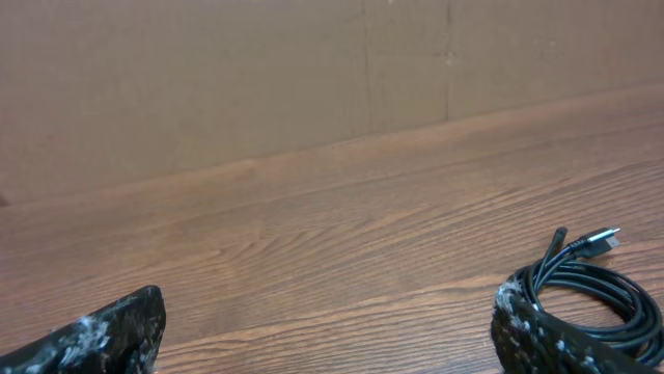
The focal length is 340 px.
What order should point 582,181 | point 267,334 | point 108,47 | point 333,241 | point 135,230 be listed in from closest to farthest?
point 267,334 < point 333,241 < point 582,181 < point 135,230 < point 108,47

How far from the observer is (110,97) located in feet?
1.779

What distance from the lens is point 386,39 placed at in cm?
56.4

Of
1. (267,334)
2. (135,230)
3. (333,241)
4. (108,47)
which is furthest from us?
(108,47)

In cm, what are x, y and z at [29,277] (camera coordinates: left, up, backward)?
(37.1, -11.0, -40.8)

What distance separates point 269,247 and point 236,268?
4.4 cm

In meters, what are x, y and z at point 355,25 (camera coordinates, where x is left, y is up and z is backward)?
(-0.036, 0.264, -0.547)

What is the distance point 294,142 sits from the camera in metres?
0.623

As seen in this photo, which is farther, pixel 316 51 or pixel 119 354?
pixel 316 51

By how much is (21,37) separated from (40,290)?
371 mm

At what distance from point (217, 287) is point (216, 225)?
0.386 feet

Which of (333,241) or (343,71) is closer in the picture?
(333,241)

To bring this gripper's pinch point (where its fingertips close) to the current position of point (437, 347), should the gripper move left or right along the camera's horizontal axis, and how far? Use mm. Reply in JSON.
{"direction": "right", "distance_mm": 81}

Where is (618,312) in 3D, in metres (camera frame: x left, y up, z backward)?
(-0.222, -0.097, -0.259)

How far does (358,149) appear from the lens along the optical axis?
59.1 centimetres

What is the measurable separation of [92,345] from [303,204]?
15.51 inches

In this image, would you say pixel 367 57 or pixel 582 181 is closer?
pixel 582 181

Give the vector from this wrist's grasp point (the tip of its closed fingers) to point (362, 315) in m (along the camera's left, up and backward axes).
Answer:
(-0.027, -0.077, -0.196)

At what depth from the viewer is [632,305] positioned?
245 millimetres

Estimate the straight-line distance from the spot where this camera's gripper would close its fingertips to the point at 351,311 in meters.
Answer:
0.217

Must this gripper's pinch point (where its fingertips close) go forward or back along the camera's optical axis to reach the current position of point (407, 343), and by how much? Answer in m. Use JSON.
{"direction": "forward", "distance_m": 0.168}

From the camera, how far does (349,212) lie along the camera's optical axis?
0.428 meters

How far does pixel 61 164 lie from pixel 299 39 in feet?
1.526

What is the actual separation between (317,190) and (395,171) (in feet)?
0.390

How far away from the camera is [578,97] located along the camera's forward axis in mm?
651

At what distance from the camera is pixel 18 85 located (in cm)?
51.5

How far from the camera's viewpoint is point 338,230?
15.72 inches
